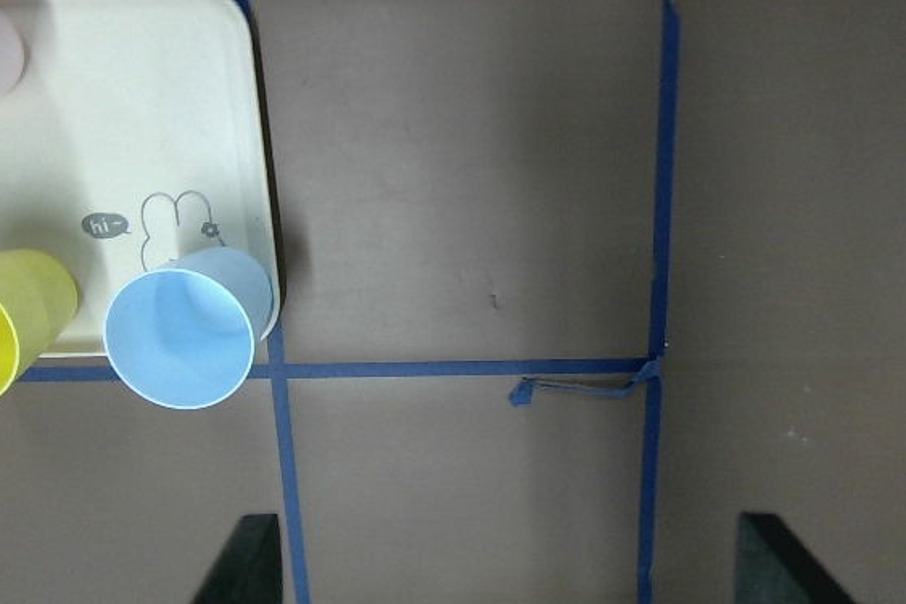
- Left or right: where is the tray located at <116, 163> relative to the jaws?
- My answer: left.
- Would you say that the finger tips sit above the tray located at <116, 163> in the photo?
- No.
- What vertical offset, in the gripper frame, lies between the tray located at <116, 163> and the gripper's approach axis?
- 82 mm up in the wrist view.
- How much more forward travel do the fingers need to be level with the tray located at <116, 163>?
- It's 288 mm.
